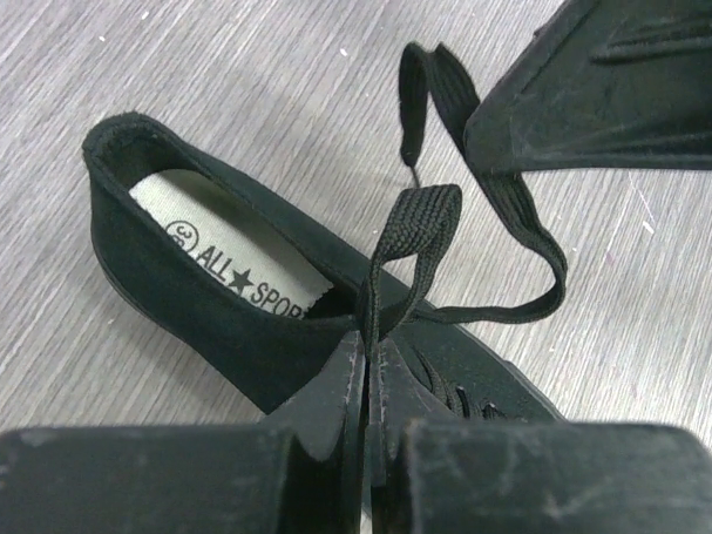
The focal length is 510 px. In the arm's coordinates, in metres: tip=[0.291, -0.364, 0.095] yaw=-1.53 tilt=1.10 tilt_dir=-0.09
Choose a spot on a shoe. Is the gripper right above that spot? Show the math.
Shoe: pixel (219, 261)
Going straight down, the gripper lands at: (319, 361)
Offset right in the image ≈ -0.045 m
Offset up in the image ≈ 0.036 m
Image right, in the arm's axes = (cos(yaw), sin(yaw)) = (cos(-1.53), sin(-1.53)) = (0.041, -0.999)
Image up, in the arm's axes = (-sin(yaw), cos(yaw)) = (0.999, 0.041)
Move = offset right * image right + offset up * image up = -0.045 * (0.041, -0.999) + 0.036 * (0.999, 0.041) = (0.034, 0.046) m
Goal = tip + move = (0.291, -0.364) + (0.034, 0.046) = (0.325, -0.318) m
Length of the move = sqrt(0.034^2 + 0.046^2) = 0.057 m
Lined up (within 0.02 m)? 0.057 >= 0.02, so no
